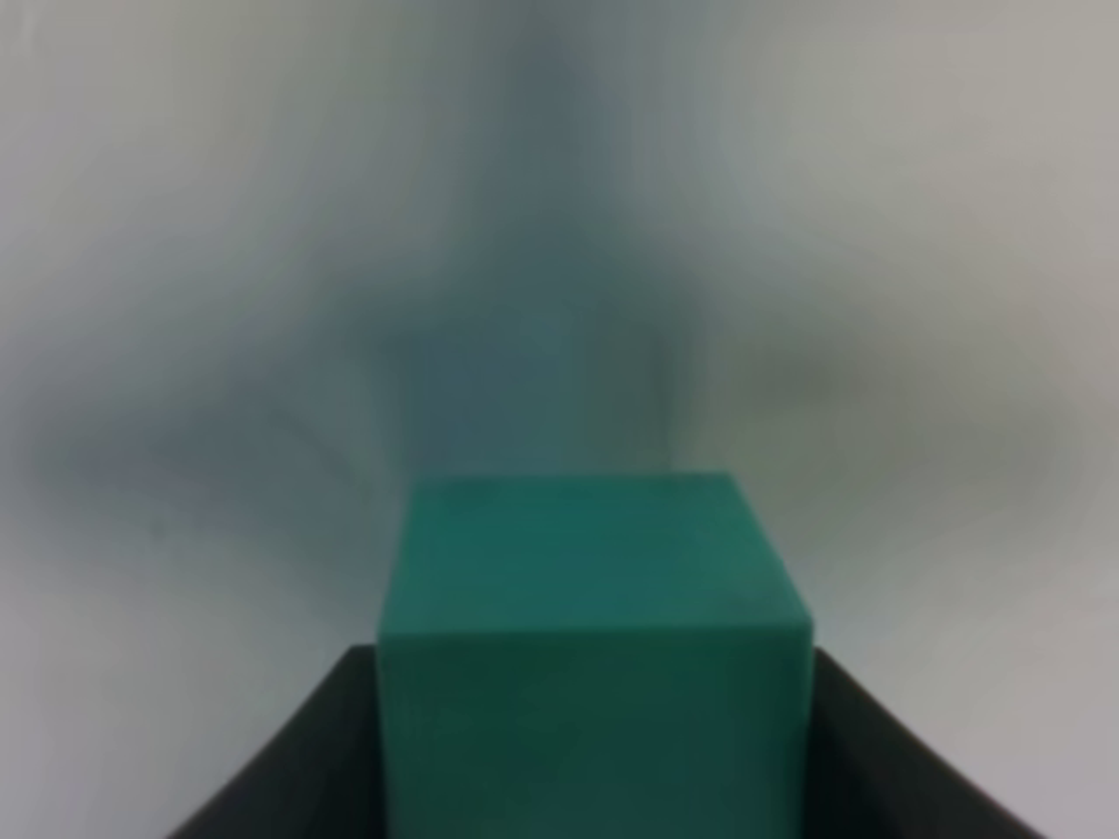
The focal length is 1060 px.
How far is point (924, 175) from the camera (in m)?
0.138
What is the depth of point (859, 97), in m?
0.134
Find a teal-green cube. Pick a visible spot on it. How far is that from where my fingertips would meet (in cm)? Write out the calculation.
Where the fingertips would meet: at (598, 684), depth ~ 12.4 cm
Teal-green cube: at (597, 642), depth ~ 10.0 cm
Ahead = object depth - fingertip depth = 10.0 - 12.4 = -2.4 cm
Right of the fingertips ~ -0.1 cm
Down from the fingertips ~ -1.0 cm
Total distance = sqrt(ahead**2 + right**2 + down**2) = sqrt((-2.4)**2 + (-0.1)**2 + (-1.0)**2) = 2.6 cm
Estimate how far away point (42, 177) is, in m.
0.128
